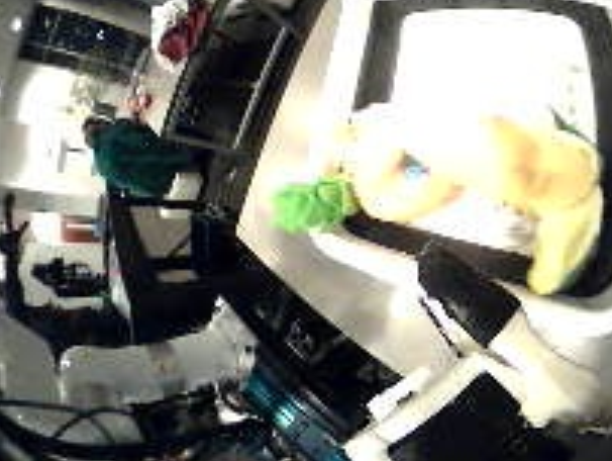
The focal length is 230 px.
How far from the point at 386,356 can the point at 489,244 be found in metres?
0.211

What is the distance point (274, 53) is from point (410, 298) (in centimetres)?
150.7

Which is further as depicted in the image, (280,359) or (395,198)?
(280,359)

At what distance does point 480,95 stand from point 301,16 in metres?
1.752

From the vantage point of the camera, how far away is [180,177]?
1.707m

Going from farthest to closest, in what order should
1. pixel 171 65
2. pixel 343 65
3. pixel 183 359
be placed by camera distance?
pixel 171 65
pixel 183 359
pixel 343 65

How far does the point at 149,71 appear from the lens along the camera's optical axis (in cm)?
158.1

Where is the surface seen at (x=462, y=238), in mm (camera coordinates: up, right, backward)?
(-13, 168, -216)

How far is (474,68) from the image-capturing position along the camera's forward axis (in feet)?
0.596

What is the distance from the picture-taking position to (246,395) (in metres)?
0.428

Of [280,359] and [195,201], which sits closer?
[280,359]

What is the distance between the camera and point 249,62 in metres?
1.524

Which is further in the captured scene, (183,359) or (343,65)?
(183,359)

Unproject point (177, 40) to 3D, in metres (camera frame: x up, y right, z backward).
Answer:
(0.946, -0.712, -0.848)

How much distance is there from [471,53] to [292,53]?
4.918ft

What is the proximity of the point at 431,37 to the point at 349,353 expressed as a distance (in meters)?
0.823

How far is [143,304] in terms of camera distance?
501 mm

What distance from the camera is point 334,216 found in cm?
18.8

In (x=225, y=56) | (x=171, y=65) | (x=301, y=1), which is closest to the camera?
(x=171, y=65)

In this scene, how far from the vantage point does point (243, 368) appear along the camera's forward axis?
15.60 inches

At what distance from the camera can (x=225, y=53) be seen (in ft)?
5.907

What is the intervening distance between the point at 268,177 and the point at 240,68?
5.814ft

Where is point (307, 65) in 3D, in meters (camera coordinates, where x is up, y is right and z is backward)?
(0.317, -0.003, -0.370)
